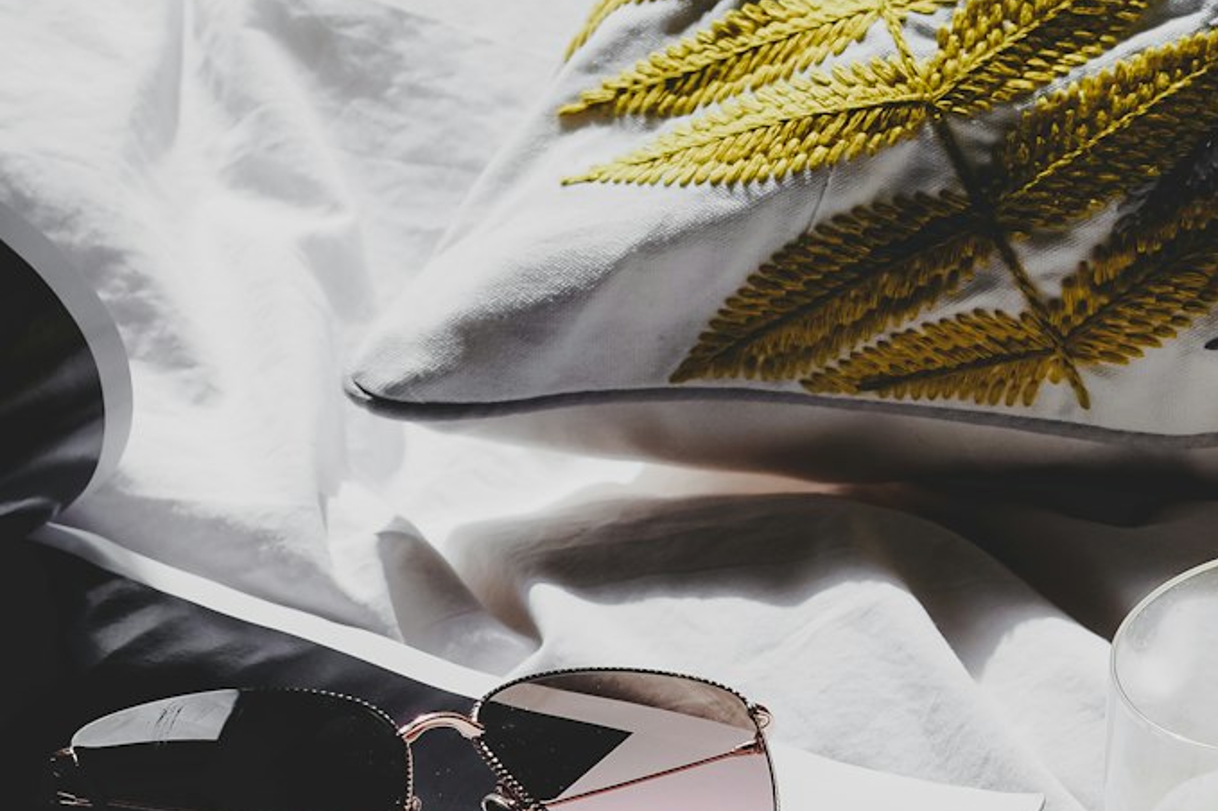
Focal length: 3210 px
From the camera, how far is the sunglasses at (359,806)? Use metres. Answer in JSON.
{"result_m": 0.633}
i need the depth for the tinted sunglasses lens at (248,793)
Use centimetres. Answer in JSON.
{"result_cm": 63.9}
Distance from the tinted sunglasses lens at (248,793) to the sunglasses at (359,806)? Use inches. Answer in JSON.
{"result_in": 0.9}
